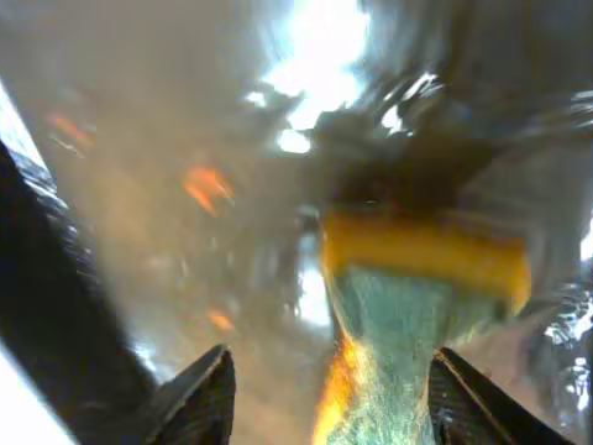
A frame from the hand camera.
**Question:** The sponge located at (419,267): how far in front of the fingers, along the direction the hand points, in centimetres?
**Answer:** Close to 1.8 centimetres.

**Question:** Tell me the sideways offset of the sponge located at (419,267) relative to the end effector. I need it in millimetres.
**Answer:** Roughly 23 millimetres to the right for the sponge located at (419,267).

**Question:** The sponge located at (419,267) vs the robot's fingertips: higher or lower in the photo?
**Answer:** In the photo, the sponge located at (419,267) appears higher than the robot's fingertips.

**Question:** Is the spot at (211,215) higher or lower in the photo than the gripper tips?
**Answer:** In the photo, the spot at (211,215) appears higher than the gripper tips.

